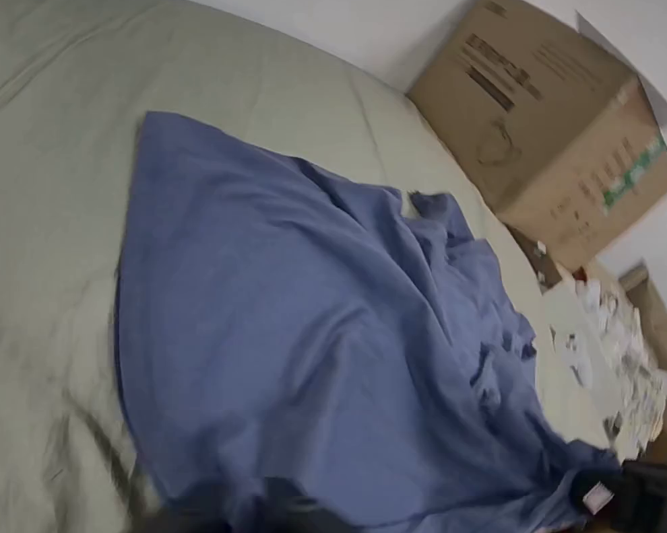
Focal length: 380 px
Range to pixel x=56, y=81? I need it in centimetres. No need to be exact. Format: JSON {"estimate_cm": 32}
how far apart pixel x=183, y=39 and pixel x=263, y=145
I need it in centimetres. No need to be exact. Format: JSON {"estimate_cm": 34}
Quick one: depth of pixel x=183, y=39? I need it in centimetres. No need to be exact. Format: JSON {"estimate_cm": 57}
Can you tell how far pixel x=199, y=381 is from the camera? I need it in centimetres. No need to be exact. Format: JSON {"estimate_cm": 21}
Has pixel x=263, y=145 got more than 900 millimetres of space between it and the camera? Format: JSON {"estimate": false}
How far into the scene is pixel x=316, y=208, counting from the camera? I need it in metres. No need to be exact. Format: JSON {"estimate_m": 0.37}
